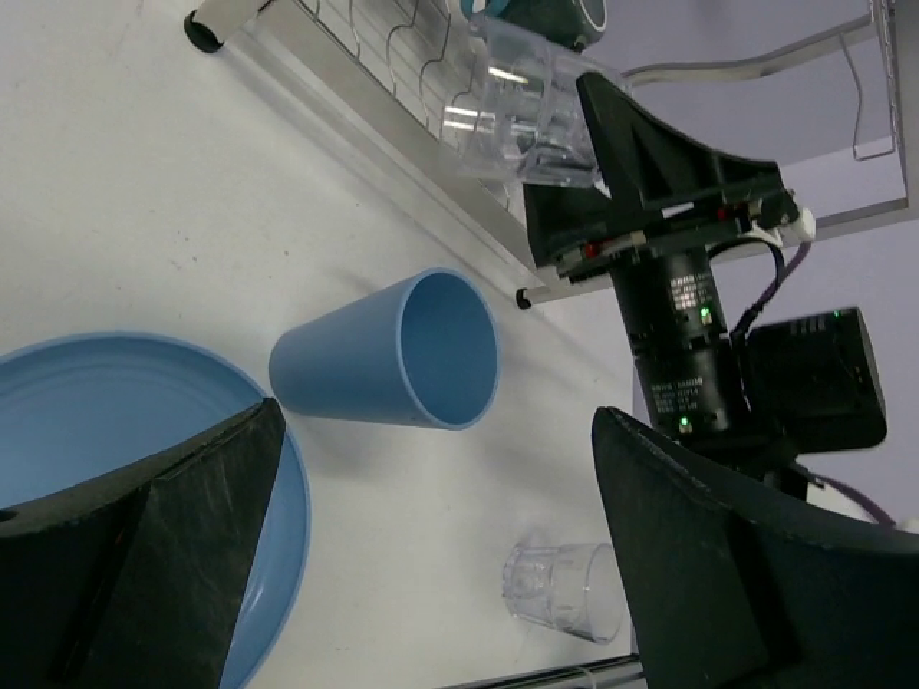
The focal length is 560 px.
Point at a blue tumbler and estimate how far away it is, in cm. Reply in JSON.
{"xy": [435, 323], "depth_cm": 35.2}
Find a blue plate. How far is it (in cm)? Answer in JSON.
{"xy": [164, 388], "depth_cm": 29.7}
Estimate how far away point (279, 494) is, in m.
0.336
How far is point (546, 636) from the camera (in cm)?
57.0
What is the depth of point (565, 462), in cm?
64.8
